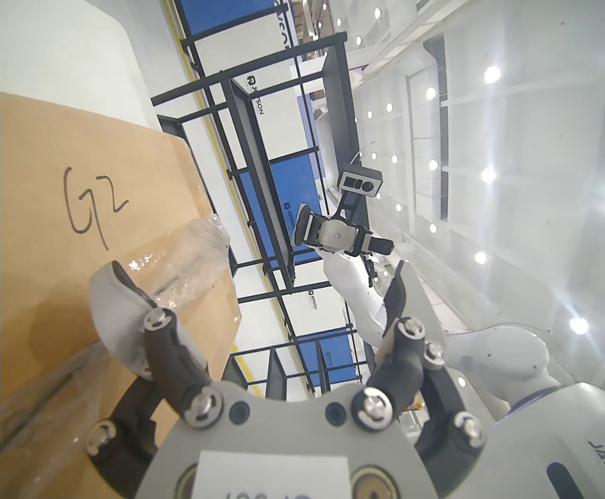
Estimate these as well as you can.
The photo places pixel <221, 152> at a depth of 2.9 m.
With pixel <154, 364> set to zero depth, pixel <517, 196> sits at 3.2 m.
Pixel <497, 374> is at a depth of 0.4 m.
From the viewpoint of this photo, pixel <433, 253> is 5.1 m away.
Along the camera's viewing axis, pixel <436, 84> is 3.8 m out.
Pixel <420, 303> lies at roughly 0.1 m from the camera.
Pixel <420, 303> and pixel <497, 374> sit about 0.5 m from each other.
